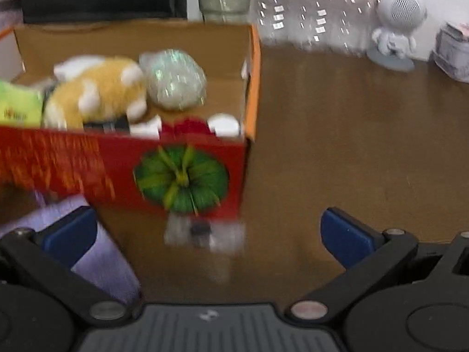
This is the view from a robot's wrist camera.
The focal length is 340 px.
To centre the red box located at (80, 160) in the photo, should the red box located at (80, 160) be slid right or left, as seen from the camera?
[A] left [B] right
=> [B] right
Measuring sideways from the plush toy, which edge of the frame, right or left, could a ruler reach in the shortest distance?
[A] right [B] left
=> [B] left
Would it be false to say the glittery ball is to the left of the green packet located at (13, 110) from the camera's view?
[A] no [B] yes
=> [B] yes
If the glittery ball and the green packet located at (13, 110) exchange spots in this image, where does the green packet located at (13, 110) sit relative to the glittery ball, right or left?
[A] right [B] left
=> [A] right
